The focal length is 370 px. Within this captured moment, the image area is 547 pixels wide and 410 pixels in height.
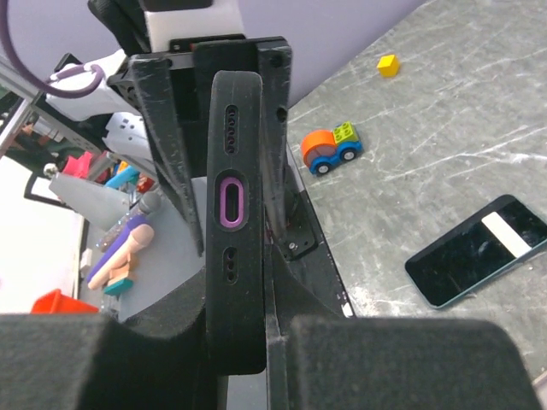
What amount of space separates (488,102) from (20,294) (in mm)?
2776

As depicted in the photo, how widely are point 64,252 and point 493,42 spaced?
2.99 m

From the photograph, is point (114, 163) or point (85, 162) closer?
point (114, 163)

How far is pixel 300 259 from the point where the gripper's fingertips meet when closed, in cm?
43.1

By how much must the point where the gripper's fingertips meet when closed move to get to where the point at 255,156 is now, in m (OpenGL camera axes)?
(0.005, 0.029, 0.067)

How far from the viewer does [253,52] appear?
0.23 metres

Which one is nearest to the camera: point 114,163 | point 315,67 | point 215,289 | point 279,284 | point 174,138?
point 215,289

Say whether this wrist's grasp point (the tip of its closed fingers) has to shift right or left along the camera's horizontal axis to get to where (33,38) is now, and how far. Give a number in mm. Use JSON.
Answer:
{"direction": "left", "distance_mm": 405}

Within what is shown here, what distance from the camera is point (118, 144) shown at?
55.9cm

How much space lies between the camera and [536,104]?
46.1cm

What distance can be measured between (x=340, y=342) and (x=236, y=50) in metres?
0.23

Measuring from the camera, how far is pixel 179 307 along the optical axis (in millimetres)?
82

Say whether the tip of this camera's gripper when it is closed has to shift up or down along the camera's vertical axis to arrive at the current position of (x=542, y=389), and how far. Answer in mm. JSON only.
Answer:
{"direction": "down", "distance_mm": 146}

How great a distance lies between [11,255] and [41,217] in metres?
0.41

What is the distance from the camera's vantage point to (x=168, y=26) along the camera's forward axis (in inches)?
8.89

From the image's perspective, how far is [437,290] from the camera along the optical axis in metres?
0.42

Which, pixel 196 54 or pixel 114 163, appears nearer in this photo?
pixel 196 54

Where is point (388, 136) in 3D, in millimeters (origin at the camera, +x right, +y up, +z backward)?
(179, 108, -583)

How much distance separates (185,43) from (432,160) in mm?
395

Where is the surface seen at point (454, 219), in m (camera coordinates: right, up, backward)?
(0.220, -0.018, -0.455)

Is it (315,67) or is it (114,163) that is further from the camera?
(114,163)

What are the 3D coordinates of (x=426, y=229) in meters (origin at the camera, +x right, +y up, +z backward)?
(0.192, -0.031, -0.472)

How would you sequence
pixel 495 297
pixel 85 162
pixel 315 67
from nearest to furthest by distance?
pixel 495 297 < pixel 315 67 < pixel 85 162

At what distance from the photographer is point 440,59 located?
1.950 ft

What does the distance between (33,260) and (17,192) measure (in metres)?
0.59

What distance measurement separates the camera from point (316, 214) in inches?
23.56

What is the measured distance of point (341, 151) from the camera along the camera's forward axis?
1.957ft
